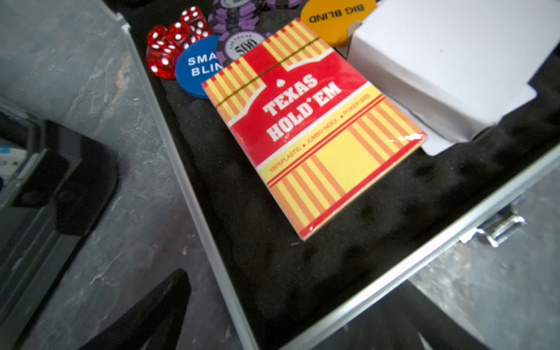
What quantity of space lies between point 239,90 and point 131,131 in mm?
100

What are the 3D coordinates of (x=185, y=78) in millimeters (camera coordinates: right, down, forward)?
(-63, -56, 129)

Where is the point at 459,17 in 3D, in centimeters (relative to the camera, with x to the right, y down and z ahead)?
(8.3, -6.7, 9.1)

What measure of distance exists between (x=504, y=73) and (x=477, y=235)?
0.072 metres

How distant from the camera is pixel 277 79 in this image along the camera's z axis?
10.9cm

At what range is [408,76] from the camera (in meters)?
0.092

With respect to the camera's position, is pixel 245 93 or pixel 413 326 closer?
pixel 413 326

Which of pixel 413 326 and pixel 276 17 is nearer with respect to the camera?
pixel 413 326

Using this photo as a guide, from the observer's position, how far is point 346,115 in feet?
0.309

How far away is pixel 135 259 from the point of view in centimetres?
11.9

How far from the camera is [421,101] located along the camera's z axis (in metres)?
0.093

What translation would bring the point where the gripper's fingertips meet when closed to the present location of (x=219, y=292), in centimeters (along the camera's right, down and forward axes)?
(-3.5, 1.3, 1.2)

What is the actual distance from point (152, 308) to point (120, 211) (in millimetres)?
86

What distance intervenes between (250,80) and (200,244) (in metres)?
0.095

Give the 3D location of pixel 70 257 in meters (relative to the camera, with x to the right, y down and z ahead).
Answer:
(-0.135, 0.052, 0.124)

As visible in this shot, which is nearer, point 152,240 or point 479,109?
point 479,109

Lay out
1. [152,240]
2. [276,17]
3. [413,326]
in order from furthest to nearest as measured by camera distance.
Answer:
[276,17] → [152,240] → [413,326]

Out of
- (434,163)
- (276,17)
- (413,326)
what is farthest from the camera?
(276,17)

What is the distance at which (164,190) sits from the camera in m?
0.131

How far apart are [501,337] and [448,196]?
2.43 inches

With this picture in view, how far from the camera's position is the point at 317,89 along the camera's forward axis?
10.2cm

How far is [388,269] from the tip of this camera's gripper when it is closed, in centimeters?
4.7

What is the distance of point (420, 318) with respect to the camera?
66 millimetres

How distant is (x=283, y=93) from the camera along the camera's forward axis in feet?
0.345

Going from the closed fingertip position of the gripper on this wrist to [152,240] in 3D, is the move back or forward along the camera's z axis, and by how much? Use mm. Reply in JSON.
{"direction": "forward", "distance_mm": 26}

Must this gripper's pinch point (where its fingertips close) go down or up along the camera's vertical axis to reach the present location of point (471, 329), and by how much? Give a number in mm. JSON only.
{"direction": "down", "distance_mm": 18}

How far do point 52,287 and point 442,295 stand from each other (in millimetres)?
219
